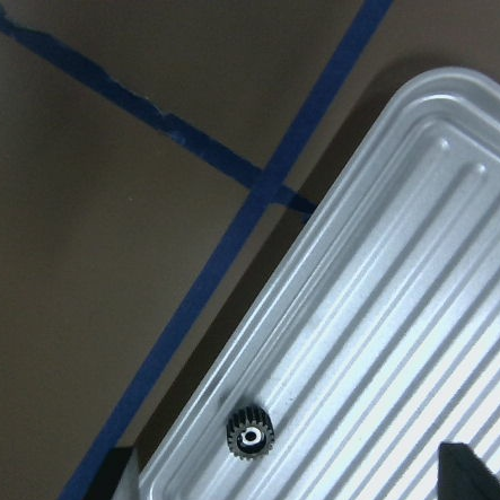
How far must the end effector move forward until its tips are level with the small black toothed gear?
7.5 cm
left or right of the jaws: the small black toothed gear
Left
